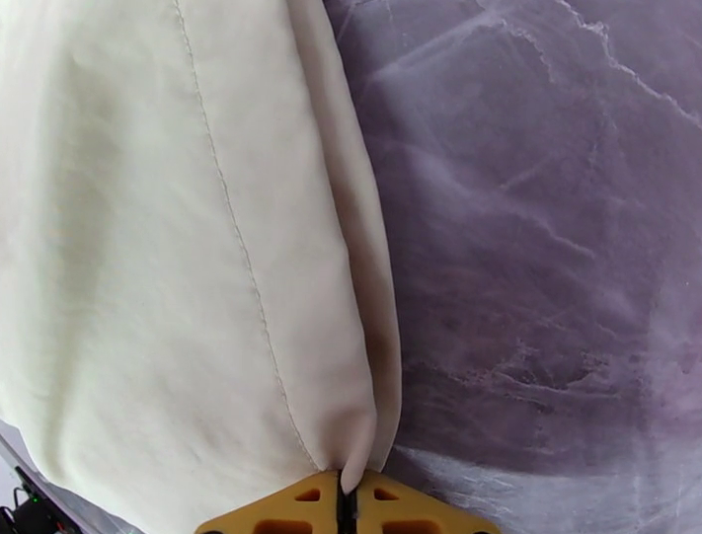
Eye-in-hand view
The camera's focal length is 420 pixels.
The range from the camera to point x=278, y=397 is 4.0 inches.
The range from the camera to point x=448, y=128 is 2.9 inches.
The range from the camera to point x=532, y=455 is 3.4 inches.
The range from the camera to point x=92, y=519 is 10.9 inches.
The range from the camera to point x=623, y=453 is 3.0 inches.
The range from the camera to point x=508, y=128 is 2.7 inches.
